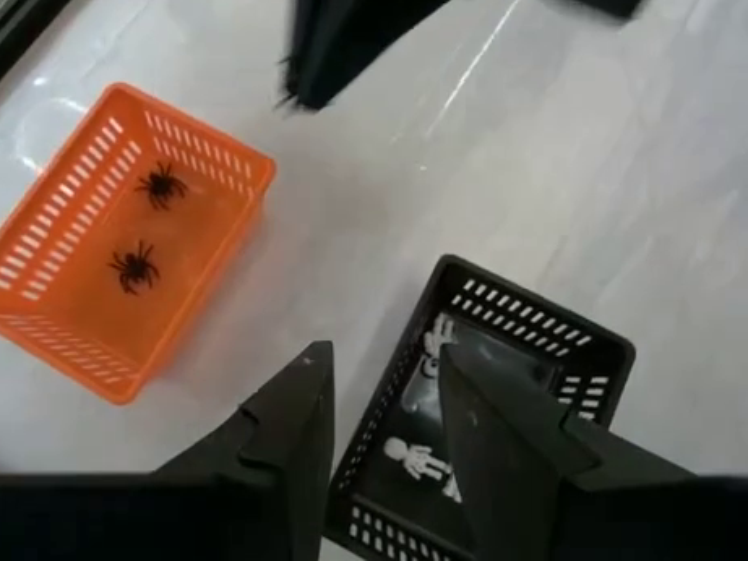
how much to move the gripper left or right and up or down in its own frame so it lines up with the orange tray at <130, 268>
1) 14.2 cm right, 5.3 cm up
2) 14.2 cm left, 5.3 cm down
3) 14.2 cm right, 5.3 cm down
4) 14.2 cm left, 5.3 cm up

2

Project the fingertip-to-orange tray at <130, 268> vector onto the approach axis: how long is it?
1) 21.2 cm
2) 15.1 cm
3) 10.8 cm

1

